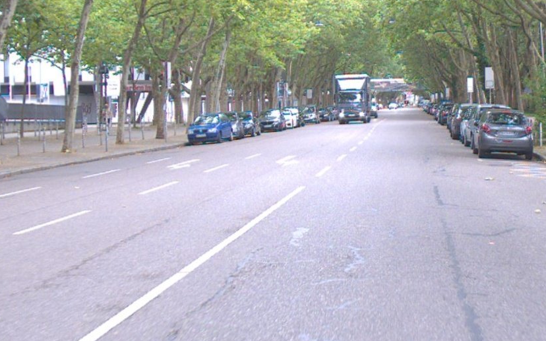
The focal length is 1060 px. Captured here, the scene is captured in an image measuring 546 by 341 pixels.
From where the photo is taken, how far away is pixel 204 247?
1227cm

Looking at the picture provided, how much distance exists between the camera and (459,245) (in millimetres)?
11936

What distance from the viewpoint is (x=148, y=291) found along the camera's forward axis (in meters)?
9.44

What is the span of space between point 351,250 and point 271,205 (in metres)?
5.75

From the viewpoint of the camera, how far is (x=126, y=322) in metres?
8.14

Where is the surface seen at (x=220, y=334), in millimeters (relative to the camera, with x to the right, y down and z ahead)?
(-355, 1086, 7616)

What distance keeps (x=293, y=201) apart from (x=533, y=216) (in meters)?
4.27

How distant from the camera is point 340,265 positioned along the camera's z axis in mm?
10535

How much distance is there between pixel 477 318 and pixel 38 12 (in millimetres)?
44302

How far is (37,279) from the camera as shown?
1042 cm

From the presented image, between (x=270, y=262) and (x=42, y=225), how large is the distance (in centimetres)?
565

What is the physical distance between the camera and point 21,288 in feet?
32.5

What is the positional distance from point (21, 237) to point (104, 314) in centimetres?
603

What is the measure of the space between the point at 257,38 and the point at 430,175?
53.5m

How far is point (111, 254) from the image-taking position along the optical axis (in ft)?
39.3

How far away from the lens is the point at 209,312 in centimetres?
838

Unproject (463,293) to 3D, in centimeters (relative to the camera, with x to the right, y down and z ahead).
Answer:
(160, 99, 891)

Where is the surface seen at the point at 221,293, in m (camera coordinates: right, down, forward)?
(-0.43, 0.99, 9.29)
